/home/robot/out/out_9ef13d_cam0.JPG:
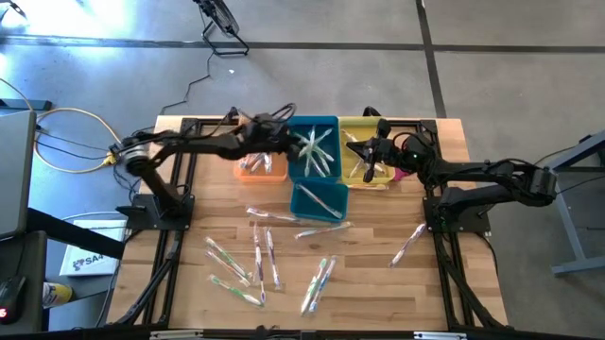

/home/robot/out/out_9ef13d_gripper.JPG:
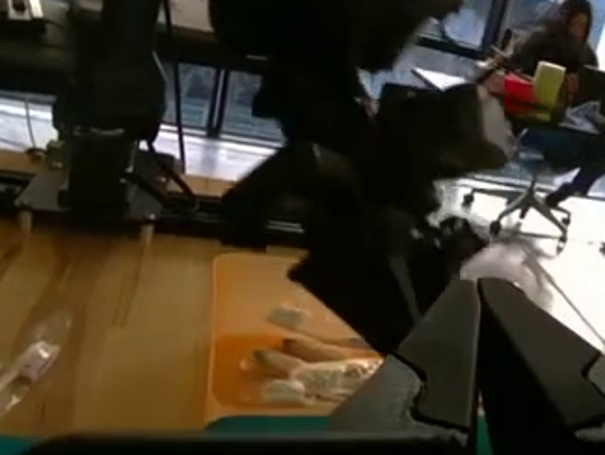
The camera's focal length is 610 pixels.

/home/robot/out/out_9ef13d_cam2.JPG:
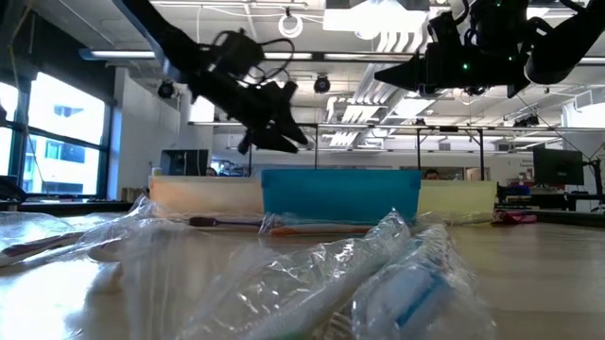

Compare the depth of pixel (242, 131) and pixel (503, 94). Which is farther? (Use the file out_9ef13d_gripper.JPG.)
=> pixel (242, 131)
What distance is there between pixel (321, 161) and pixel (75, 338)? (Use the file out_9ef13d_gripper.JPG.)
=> 30 cm
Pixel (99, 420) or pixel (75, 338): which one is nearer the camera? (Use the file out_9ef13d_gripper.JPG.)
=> pixel (99, 420)
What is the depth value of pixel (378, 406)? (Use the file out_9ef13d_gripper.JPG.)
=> 6 cm
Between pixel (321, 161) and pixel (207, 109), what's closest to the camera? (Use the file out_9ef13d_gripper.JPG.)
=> pixel (321, 161)
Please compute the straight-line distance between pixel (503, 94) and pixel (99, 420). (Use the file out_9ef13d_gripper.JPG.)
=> 210 cm
